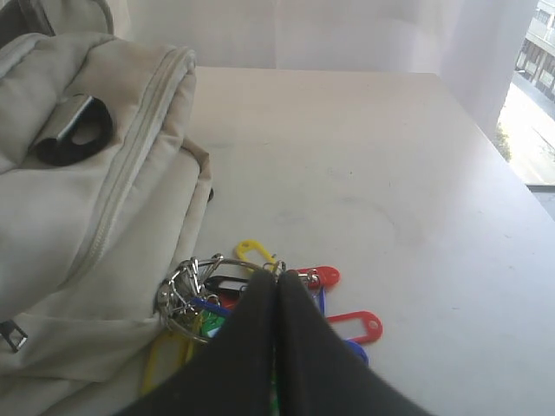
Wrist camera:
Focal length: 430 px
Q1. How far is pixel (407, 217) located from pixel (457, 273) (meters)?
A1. roughly 0.074 m

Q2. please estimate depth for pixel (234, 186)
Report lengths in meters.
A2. roughly 0.432 m

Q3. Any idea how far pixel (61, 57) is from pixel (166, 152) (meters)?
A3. roughly 0.083 m

